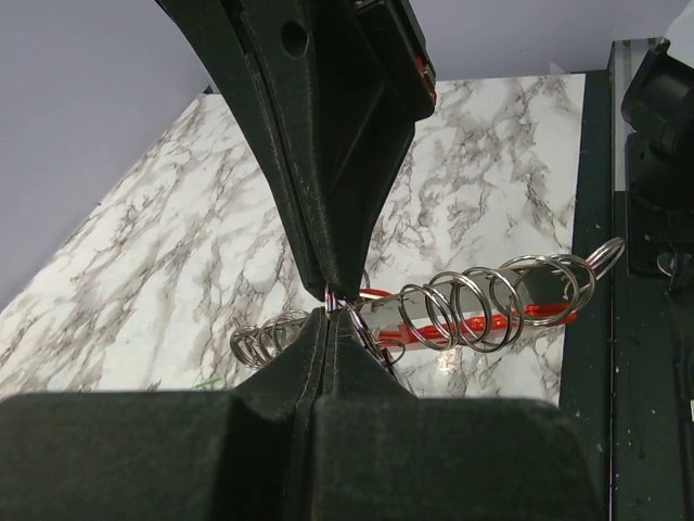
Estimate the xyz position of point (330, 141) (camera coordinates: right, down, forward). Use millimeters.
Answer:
(-7, -41, 141)

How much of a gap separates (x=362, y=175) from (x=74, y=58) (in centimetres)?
71.8

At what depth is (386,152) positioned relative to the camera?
0.540 feet

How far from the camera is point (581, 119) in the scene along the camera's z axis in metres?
0.530

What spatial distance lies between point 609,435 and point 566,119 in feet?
1.285

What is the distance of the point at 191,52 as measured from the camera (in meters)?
0.852

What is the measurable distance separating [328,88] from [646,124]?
331 mm

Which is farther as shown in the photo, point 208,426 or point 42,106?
point 42,106

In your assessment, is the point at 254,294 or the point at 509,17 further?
the point at 509,17

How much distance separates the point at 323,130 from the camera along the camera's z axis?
0.138m

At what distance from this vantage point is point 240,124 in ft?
0.456

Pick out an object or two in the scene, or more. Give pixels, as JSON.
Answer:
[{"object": "keyring", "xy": [477, 317]}]

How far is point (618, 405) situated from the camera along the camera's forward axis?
12.75 inches

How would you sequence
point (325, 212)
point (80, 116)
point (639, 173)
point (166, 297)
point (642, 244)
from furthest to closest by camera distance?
point (80, 116)
point (166, 297)
point (639, 173)
point (642, 244)
point (325, 212)

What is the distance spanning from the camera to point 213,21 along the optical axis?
0.418ft

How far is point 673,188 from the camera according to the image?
382 mm

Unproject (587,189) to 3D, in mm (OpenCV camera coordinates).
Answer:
(259, -83, 460)

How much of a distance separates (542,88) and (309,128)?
1.892 feet
